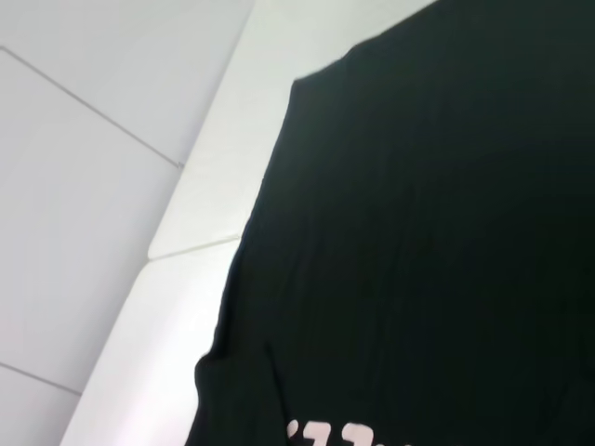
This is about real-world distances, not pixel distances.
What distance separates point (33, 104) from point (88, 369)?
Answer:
0.408 metres
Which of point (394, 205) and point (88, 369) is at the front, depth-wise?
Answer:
point (394, 205)
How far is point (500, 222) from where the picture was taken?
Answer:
0.403 metres
